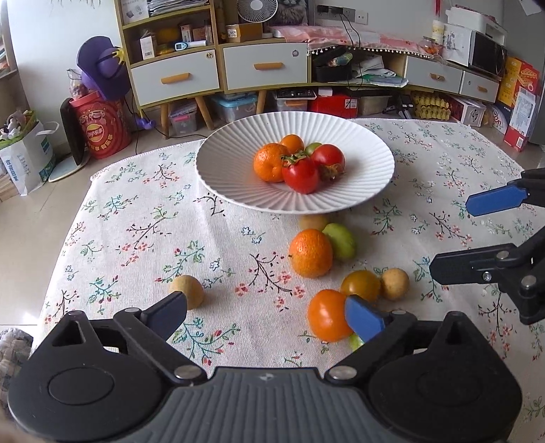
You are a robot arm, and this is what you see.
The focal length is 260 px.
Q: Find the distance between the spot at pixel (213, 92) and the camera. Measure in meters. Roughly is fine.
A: roughly 1.01 m
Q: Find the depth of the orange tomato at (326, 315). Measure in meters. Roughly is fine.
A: roughly 0.15 m
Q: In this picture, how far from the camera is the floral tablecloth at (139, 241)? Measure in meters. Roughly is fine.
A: roughly 0.24 m
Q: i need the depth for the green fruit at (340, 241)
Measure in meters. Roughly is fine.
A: roughly 0.20 m
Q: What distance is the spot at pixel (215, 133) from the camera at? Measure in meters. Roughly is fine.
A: roughly 0.30 m
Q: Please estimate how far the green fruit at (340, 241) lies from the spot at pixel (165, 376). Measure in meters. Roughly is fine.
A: roughly 0.17 m
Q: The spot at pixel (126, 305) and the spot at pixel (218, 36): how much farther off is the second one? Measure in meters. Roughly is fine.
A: roughly 0.68 m
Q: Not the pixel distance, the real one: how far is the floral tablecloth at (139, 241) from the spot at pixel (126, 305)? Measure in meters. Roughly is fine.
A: roughly 0.07 m
